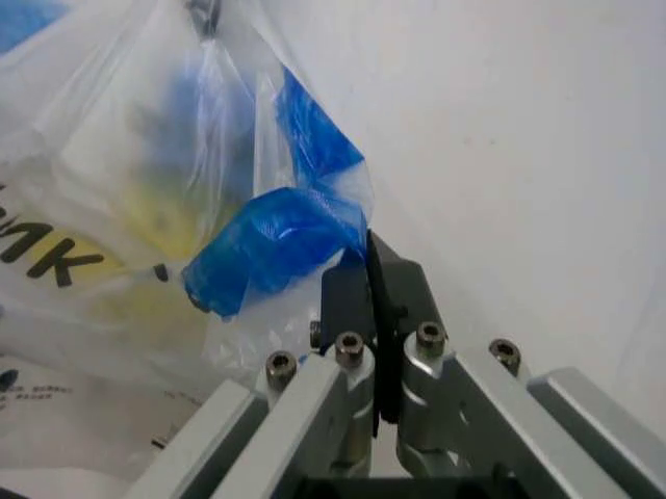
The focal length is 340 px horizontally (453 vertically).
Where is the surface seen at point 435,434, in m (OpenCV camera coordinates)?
(0.027, 0.035, 0.087)

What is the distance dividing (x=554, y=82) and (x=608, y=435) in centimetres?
26.5

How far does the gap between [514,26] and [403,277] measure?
0.235 m

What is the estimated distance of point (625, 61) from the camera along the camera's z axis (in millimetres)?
250

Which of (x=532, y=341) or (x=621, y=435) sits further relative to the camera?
(x=532, y=341)

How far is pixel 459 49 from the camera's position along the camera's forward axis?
0.267 metres

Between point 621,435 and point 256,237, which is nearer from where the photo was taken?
point 621,435

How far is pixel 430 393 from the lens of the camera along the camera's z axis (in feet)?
0.272

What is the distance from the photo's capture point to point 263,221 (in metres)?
0.123

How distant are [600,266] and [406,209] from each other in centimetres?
16.5

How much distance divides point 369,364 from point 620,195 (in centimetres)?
29.5

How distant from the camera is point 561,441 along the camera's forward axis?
58 millimetres

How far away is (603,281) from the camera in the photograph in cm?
28.2

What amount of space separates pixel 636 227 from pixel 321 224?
292 millimetres

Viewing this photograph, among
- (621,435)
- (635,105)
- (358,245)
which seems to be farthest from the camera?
(635,105)

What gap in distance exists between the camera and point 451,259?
300mm

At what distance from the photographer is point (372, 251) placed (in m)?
0.121

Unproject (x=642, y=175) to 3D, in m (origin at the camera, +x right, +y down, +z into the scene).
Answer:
(0.246, -0.045, 0.262)

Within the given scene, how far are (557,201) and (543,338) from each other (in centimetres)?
9.2

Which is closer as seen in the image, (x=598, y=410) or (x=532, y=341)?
(x=598, y=410)

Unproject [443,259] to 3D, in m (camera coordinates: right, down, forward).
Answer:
(0.102, 0.005, 0.301)

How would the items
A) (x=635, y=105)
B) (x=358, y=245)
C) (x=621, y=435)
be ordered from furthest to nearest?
1. (x=635, y=105)
2. (x=358, y=245)
3. (x=621, y=435)

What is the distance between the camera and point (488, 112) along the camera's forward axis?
0.273 metres
